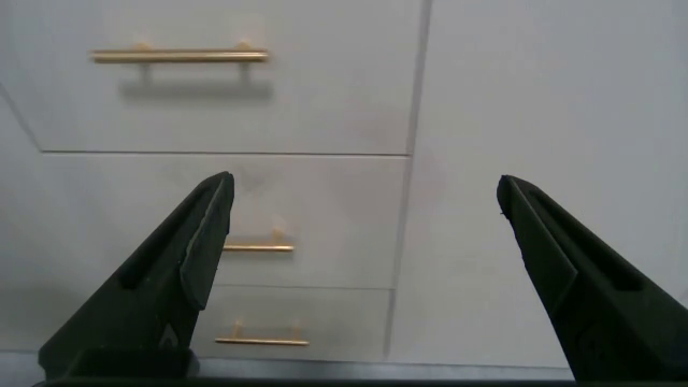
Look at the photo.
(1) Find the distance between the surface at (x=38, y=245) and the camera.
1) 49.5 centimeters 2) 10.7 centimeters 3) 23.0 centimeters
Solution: 1
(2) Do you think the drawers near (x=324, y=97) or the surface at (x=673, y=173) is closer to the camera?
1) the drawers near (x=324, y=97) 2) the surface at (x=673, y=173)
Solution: 1
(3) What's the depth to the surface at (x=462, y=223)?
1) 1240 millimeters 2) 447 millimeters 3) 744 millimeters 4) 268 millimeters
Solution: 2
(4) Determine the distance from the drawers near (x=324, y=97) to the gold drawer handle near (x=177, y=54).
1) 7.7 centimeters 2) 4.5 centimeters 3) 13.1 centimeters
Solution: 3
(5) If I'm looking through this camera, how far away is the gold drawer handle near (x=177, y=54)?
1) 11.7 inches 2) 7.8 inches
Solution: 1
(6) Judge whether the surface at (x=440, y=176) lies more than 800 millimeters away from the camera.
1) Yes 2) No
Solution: 2
